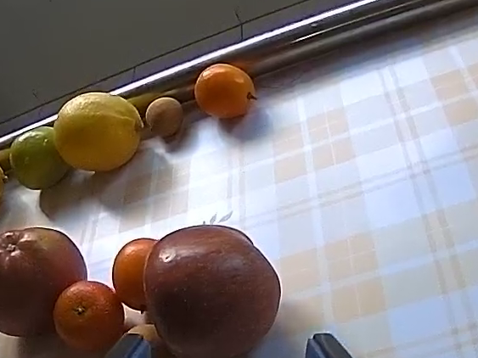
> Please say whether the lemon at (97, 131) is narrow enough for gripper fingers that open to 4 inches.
Yes
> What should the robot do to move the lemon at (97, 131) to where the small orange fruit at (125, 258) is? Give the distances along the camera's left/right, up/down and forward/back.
Right by 1.3 inches, down by 3.0 inches, back by 3.5 inches
